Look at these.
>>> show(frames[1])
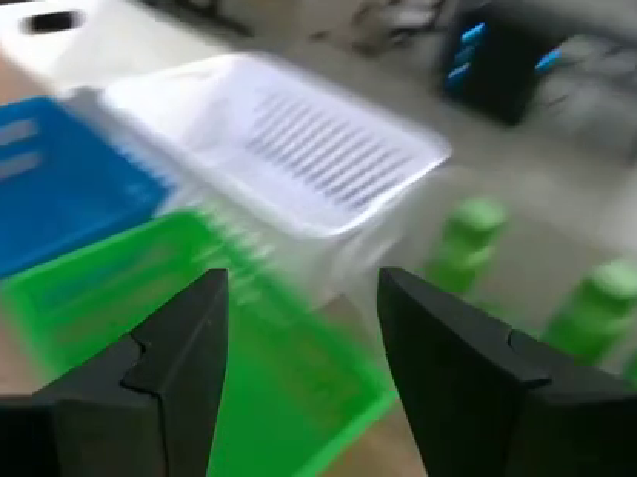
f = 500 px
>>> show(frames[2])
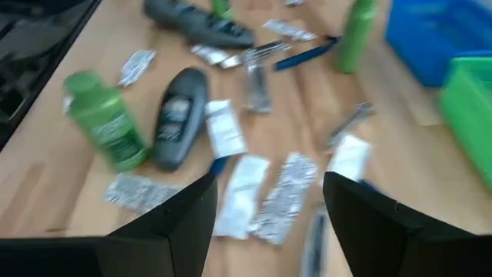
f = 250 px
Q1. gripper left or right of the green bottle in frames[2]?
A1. right

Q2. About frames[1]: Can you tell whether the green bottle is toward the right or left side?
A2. right

